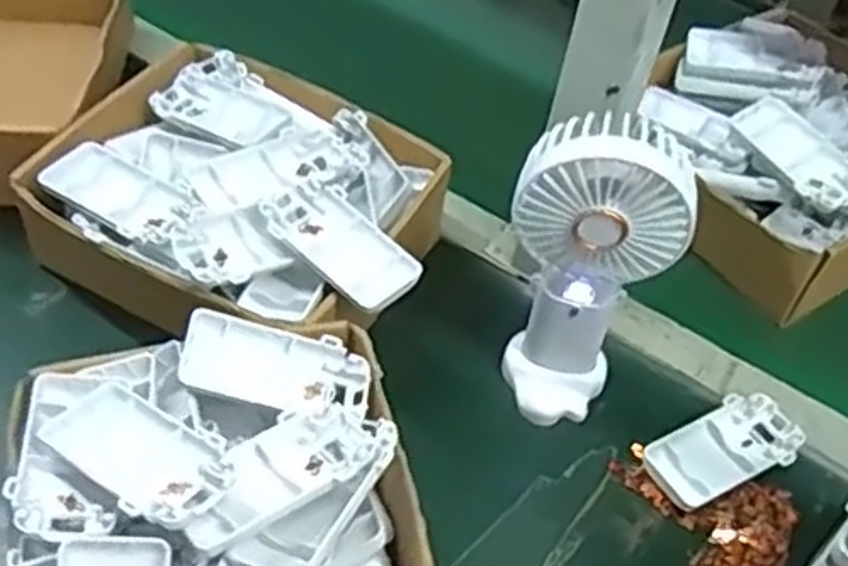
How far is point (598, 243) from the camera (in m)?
0.497
